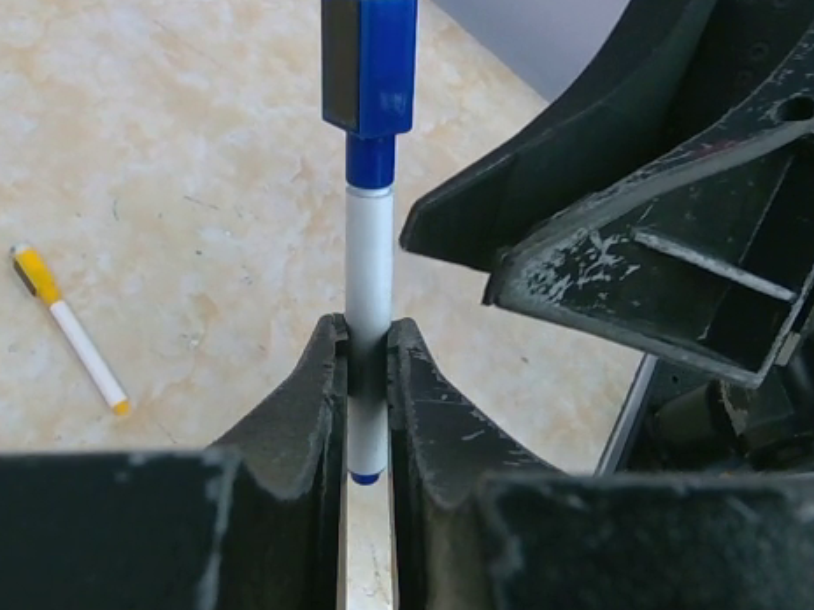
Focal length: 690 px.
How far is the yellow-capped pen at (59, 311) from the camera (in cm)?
38.6
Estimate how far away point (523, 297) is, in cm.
13.8
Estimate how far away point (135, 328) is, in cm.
39.9
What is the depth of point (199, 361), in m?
0.41
